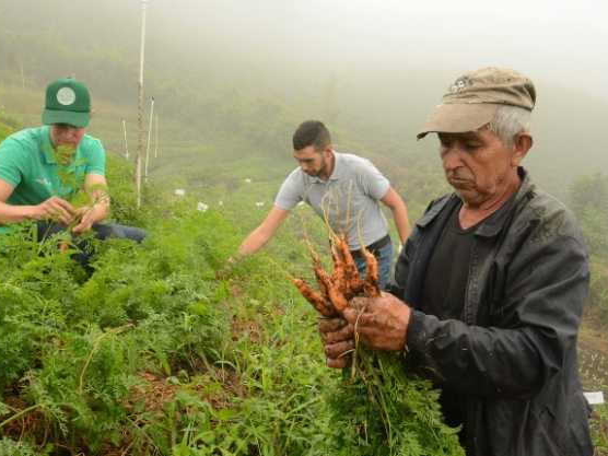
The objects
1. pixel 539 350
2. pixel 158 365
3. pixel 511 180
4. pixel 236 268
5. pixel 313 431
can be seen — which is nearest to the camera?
pixel 539 350

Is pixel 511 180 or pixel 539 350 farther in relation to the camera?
pixel 511 180

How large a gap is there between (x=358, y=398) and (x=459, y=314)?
1.75ft

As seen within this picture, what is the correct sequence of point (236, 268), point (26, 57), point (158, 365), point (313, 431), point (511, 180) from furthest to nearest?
point (26, 57) > point (236, 268) > point (158, 365) > point (313, 431) > point (511, 180)

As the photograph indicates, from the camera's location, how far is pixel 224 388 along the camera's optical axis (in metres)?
3.05

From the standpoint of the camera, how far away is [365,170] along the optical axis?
4698 mm

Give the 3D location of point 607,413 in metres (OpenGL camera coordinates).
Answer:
(4.13, -2.53, -7.02)

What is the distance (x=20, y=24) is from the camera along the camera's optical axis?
77.5 meters

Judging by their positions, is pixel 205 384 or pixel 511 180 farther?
pixel 205 384

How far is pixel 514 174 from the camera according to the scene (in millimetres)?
2038

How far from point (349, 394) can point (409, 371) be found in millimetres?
245

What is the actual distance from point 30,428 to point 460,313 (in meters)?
1.87

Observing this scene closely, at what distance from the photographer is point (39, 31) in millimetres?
75633

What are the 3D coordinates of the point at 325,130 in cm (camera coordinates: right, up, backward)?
(19, 86, -449)

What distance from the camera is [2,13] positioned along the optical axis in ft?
256

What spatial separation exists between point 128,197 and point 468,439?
15.3 feet

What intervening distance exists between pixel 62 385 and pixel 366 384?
1.22 m

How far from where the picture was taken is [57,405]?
6.44 ft

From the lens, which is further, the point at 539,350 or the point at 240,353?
the point at 240,353

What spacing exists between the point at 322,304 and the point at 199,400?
106 cm

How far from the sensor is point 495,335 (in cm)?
170

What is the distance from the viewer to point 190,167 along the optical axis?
142 ft

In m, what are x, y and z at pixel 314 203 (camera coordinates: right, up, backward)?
(0.10, 0.23, -4.84)
